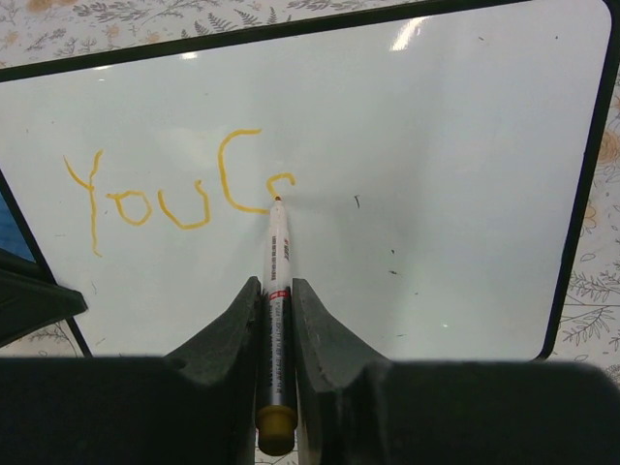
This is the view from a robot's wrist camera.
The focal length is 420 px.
- What's the range from the camera to the small black-framed white whiteboard at (448,145)? Use a full sentence.
- Looking through the camera, the small black-framed white whiteboard at (448,145) is about 204 millimeters away.
- What's the camera depth reading for the surface at (357,210)? Use a full sentence.
- From where the picture was taken, the surface at (357,210) is about 223 millimeters away.
- Looking at this photo, is the orange end cap at (277,430) farther from the camera than the surface at (92,135)? Reply YES or NO.
- NO
- How far off is the surface at (527,72) from whoever took this picture? Use a full sentence.
- The distance between the lens and the surface at (527,72) is 187 millimeters.
- Kindly provide the distance between the small black-framed white whiteboard at (448,145) and the orange end cap at (277,430). Use a full sentence.
- Measured in 3D, the distance from the small black-framed white whiteboard at (448,145) to the orange end cap at (277,430) is 160 millimeters.
- Need to know if the surface at (360,140) is further from the camera than the surface at (143,298). Reply YES or NO.
- NO
- How far does the surface at (418,254) lie from the point of view of this shot? Use a full sentence.
- Relative to the camera, the surface at (418,254) sits at a depth of 237 millimeters.
